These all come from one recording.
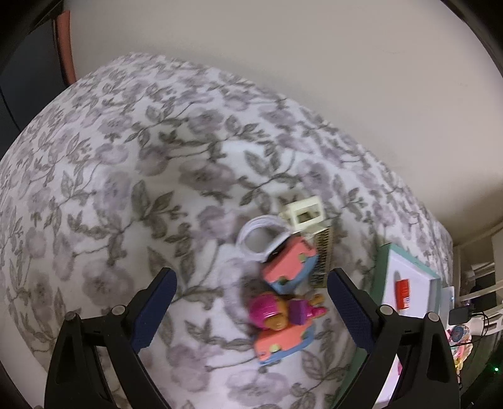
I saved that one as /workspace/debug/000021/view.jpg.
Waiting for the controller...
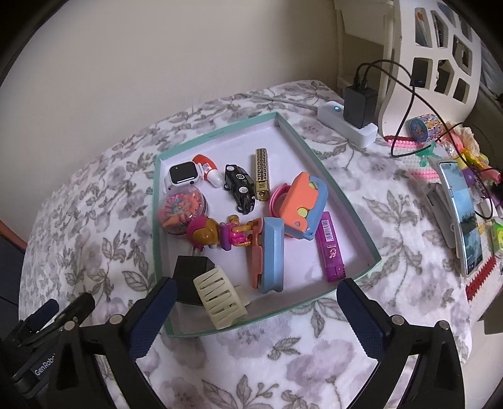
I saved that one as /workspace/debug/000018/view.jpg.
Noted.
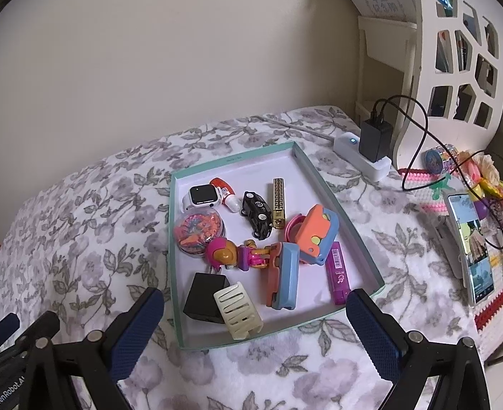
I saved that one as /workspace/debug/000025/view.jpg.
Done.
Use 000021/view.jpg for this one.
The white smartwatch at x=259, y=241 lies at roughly 23.3 cm from the camera.
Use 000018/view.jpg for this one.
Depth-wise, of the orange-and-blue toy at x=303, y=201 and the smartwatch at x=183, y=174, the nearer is the orange-and-blue toy.
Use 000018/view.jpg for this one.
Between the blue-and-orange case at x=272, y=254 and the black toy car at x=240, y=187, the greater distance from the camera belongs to the black toy car.
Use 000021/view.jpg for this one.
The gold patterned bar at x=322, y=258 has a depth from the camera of 22.4 cm.
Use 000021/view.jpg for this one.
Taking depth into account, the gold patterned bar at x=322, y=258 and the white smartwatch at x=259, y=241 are 8.2 cm apart.
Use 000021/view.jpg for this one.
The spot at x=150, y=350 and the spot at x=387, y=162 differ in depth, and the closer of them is the spot at x=150, y=350.
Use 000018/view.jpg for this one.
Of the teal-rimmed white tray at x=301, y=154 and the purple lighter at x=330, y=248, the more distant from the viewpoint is the teal-rimmed white tray.
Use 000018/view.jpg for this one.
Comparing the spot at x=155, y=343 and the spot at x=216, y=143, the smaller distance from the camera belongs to the spot at x=155, y=343.
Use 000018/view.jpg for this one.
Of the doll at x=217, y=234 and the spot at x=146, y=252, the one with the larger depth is the spot at x=146, y=252.
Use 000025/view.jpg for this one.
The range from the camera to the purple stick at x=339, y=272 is 23.2 cm.
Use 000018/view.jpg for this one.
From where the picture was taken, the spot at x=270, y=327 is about 17.7 cm away.
